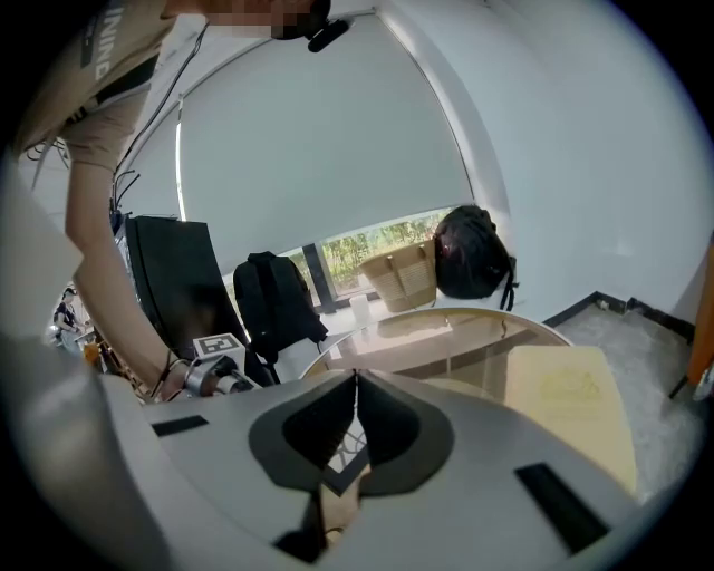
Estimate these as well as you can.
Relative to the camera, the surface at [364, 229] sits at a depth of 0.775 metres.
The distance between the camera and the surface at [267, 204] comes out to 0.745 metres.
The surface at [451, 144] and the surface at [443, 177] sit about 0.200 metres from each other.
The surface at [267, 204] lies at a distance from the surface at [364, 229] of about 0.511 metres.
The surface at [443, 177] has a depth from the camera of 0.677 metres.
